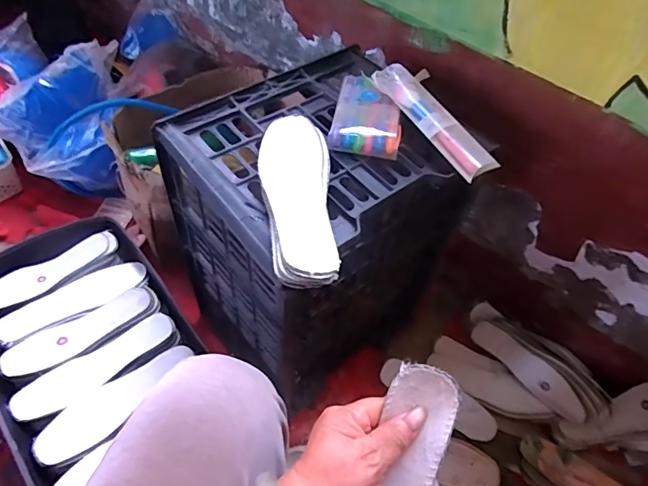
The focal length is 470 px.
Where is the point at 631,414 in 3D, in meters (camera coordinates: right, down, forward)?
(0.512, 0.286, 0.787)

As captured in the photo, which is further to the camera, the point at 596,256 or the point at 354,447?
the point at 596,256

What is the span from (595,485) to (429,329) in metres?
0.361

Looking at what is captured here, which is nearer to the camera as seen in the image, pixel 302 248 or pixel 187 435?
pixel 187 435

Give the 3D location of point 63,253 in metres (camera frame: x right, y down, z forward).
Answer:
(-0.457, 0.019, 0.812)

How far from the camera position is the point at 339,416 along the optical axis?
0.337m

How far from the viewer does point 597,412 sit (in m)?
0.789

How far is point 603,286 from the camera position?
0.746 meters

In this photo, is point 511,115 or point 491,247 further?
point 491,247

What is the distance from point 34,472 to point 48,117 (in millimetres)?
667

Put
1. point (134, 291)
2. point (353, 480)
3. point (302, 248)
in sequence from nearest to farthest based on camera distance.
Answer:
point (353, 480)
point (302, 248)
point (134, 291)

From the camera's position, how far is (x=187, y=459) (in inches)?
13.47

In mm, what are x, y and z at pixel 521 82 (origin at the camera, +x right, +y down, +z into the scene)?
(274, -224, 656)

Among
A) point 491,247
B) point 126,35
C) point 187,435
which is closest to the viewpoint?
point 187,435

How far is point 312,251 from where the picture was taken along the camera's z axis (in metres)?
0.436

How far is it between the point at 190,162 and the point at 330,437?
0.340 metres

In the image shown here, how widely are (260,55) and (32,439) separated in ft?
2.726

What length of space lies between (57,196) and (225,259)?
71.1 cm

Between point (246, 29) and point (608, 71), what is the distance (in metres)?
0.726

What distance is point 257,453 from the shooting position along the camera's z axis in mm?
359

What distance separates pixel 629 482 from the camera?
81.4 cm

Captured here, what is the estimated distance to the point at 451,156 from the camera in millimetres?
549

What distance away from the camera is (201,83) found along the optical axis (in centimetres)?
100.2
